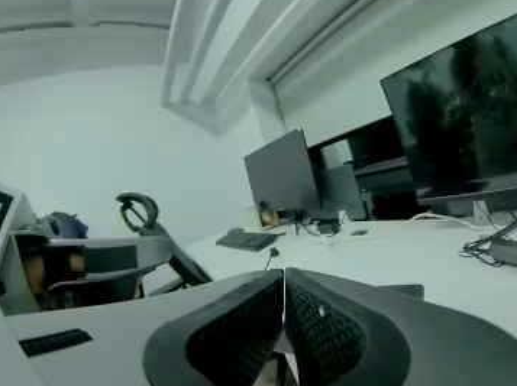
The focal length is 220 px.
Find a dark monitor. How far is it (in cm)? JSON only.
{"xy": [281, 178], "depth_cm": 106.8}
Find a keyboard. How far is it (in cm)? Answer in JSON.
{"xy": [249, 242], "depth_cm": 96.1}
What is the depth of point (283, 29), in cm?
108.1
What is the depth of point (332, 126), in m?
1.22
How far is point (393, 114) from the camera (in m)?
0.54
